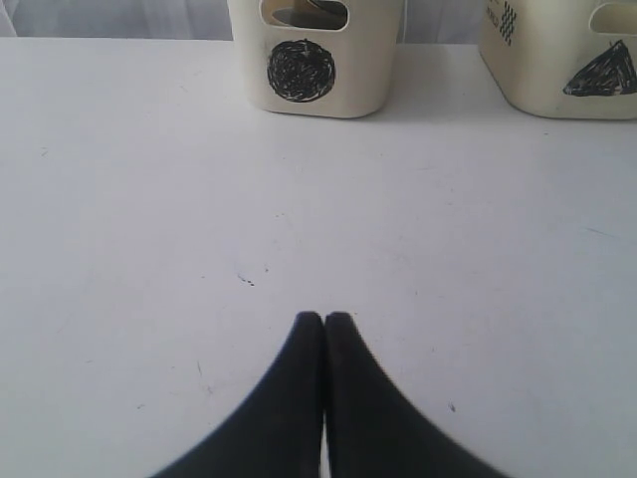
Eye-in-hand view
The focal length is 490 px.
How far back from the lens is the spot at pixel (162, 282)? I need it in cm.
32.5 cm
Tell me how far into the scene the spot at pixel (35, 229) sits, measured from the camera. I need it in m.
0.365 m
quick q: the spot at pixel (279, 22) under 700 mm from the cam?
Yes
